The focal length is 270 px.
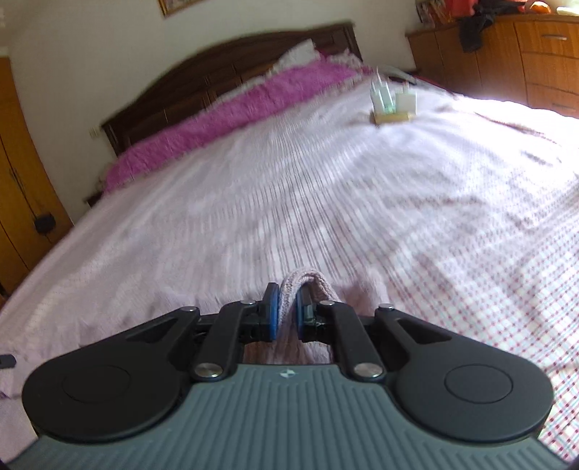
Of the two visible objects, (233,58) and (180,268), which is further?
(233,58)

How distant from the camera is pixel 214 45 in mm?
1571

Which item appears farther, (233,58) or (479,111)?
(233,58)

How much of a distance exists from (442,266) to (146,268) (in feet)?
1.060

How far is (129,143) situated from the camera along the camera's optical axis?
176.9 centimetres

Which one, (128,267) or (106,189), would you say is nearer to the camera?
(128,267)

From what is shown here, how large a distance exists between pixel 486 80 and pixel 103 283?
1.919 m

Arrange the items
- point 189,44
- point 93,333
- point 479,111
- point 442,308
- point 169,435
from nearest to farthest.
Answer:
point 169,435
point 442,308
point 93,333
point 479,111
point 189,44

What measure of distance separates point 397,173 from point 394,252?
0.434 feet

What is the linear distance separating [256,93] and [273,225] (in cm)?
136.8

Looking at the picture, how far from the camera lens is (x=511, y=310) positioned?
0.107 meters

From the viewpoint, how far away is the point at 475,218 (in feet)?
0.586

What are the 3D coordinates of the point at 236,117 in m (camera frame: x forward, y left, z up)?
(1.308, 0.279, 0.573)

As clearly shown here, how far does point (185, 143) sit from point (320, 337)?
1.397 metres

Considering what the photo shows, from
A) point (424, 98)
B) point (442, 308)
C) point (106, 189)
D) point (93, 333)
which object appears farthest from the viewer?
point (106, 189)

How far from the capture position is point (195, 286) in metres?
0.238

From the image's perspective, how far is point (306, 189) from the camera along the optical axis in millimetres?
329

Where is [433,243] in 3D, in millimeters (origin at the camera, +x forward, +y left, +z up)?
(176, -104, -12)

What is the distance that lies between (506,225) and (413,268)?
3.50 inches

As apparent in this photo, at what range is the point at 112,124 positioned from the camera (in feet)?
5.603

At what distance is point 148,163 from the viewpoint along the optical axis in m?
1.280

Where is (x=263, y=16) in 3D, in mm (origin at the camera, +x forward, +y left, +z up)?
(1542, 197, 1556)

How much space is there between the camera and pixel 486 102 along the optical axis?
448mm
